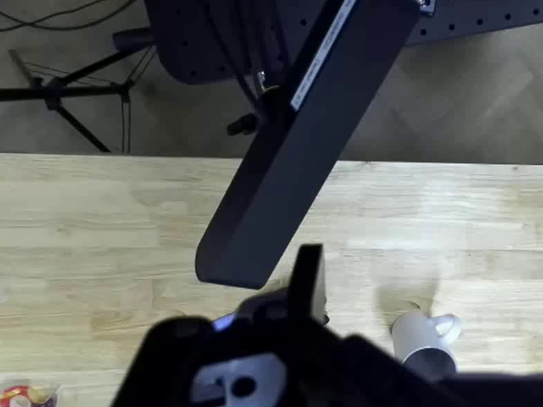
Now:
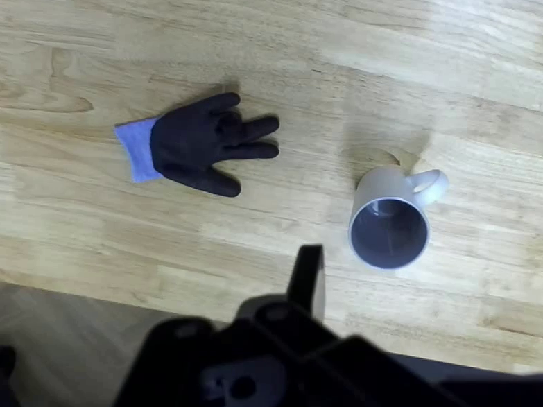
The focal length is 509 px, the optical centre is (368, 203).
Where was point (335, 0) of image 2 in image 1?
[352, 207]
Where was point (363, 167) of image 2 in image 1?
[393, 315]
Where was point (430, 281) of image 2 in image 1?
hidden
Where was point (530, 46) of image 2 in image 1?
[496, 208]
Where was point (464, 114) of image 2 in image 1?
[460, 262]
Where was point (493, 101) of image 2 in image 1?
[478, 250]
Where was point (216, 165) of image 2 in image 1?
hidden
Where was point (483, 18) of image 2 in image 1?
[459, 197]
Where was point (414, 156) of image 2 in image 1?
[429, 299]
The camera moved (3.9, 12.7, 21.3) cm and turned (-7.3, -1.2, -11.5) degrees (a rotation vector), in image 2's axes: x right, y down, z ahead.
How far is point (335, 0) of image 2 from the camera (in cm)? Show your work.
Same point in image 1: (352, 207)
Lens distortion: small
Corrected for the turn = (352, 207) rotated by (7.3, 1.2, 11.5) degrees = (369, 140)
Shift in y = 140 - 0 = 140 px
Pixels from centre = 140 - 203 = -63 px
Depth = (focal length * move down - pixels from centre * move ahead) / shift = (509 * 12.7 - (-63) * 21.3) / 140 = (6464.3 - (-1341.9)) / 140 = 7806.2 / 140 = 55.8 cm
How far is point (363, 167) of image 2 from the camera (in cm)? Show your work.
Same point in image 1: (393, 315)
Lens distortion: small
Corrected for the turn = (393, 315) rotated by (7.3, 1.2, 11.5) degrees = (387, 253)
Shift in y = 253 - 167 = 86 px
Pixels from centre = 253 - 203 = 50 px
Depth = (focal length * move down - pixels from centre * move ahead) / shift = (509 * 12.7 - 50 * 21.3) / 86 = (6464.3 - 1065) / 86 = 5399.3 / 86 = 62.8 cm
